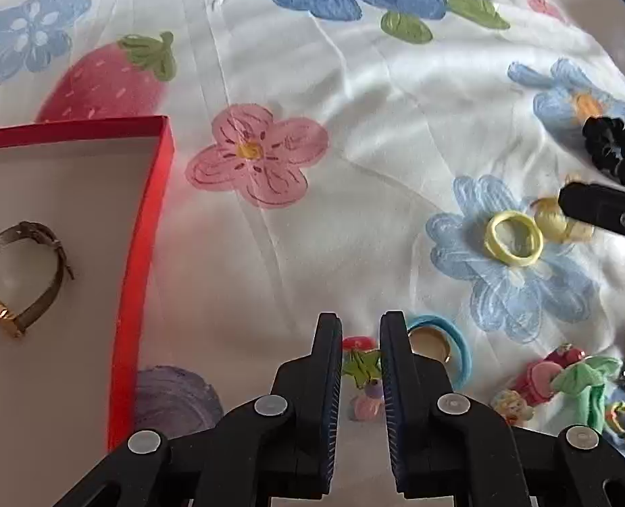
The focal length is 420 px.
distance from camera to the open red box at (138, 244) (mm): 174
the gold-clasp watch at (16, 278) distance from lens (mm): 183
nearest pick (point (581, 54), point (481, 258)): point (481, 258)
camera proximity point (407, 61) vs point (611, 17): point (407, 61)
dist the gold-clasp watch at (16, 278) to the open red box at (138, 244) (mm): 86
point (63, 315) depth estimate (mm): 176
